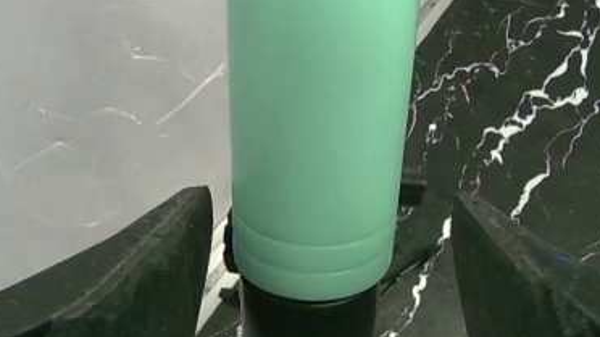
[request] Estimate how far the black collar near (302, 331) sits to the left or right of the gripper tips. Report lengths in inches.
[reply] Left by 0.2 inches.
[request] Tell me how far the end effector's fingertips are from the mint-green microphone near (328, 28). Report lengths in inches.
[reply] 2.3 inches.
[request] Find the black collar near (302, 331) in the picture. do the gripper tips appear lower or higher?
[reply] Higher.
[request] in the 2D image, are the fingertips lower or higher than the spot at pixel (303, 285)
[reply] Higher.
